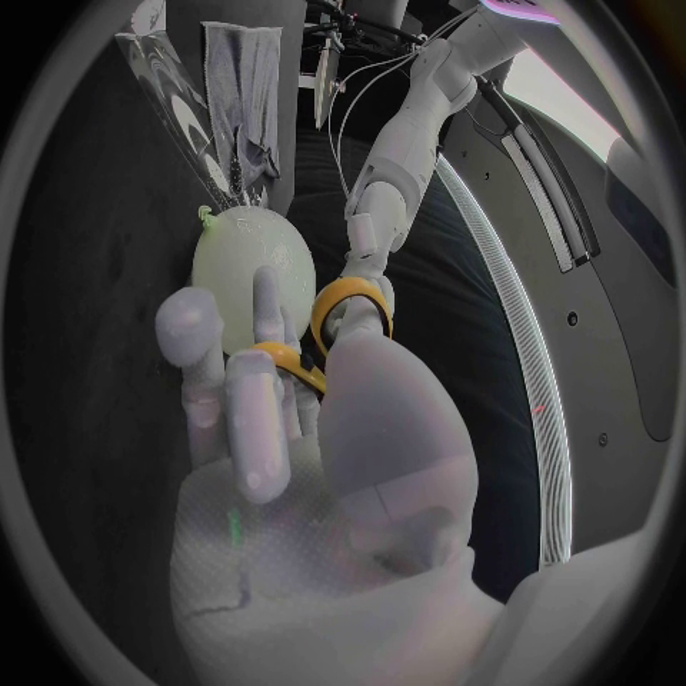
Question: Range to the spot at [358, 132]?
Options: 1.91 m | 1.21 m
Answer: 1.91 m

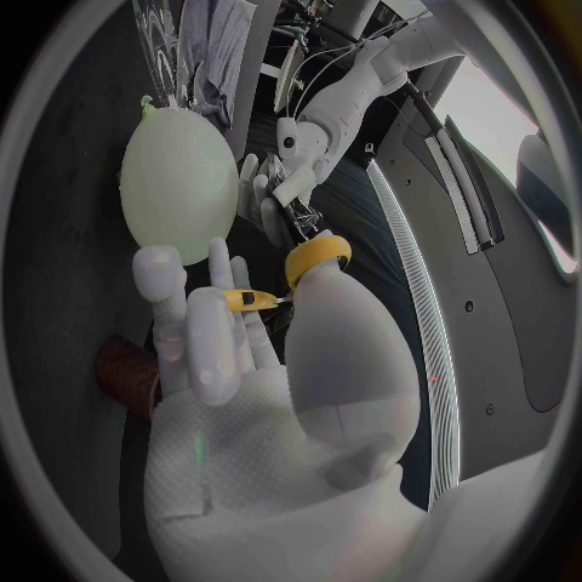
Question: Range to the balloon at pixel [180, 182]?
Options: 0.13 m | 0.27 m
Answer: 0.13 m

